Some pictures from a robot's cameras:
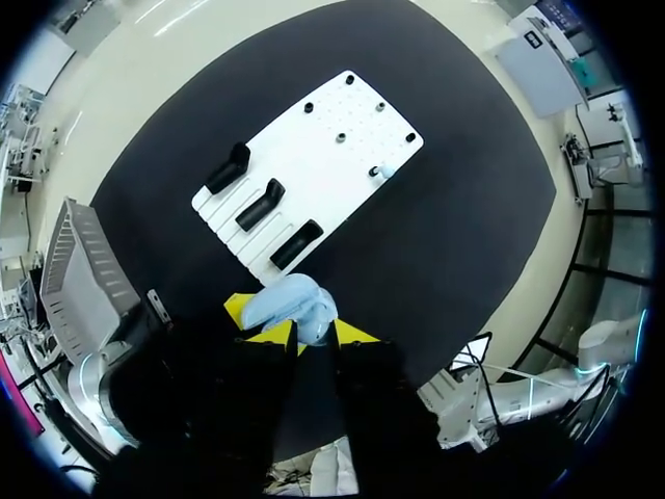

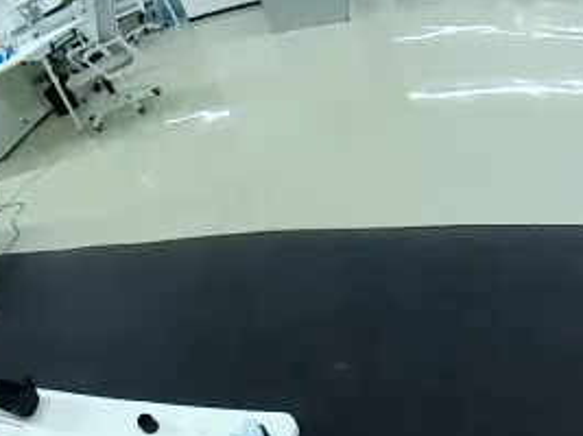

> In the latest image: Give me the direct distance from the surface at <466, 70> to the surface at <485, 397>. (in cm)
253.4 cm
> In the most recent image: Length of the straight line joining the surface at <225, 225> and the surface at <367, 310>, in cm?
145.5 cm
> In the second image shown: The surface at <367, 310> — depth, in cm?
33.2 cm
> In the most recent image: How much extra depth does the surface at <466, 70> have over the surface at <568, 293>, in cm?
211.9 cm
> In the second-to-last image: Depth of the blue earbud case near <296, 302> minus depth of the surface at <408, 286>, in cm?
-18.0 cm
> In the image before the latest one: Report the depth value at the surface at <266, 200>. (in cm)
23.9 cm
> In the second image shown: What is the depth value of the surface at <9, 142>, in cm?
329.9 cm
